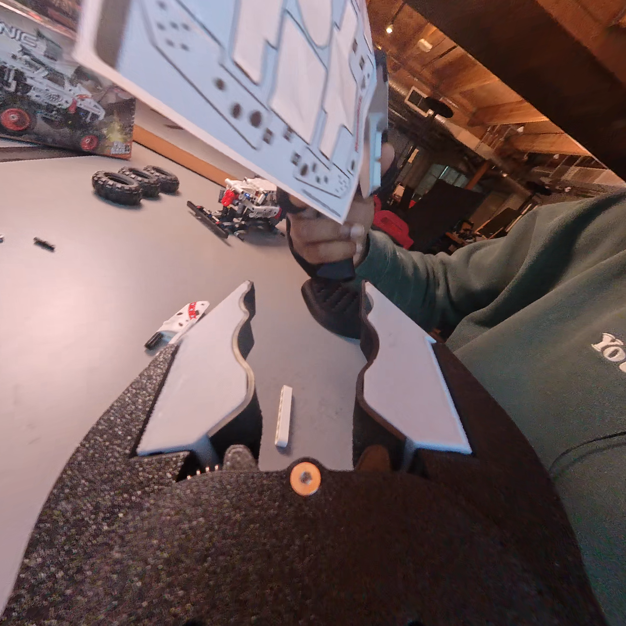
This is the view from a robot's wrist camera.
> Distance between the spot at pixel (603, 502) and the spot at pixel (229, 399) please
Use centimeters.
25.0 cm
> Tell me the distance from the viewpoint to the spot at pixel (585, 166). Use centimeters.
496.6 cm
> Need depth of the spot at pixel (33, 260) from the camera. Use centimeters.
22.8 cm
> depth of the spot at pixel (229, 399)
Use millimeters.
72 mm
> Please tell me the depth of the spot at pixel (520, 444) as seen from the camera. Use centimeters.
6.2 cm
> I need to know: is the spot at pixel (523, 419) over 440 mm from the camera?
no
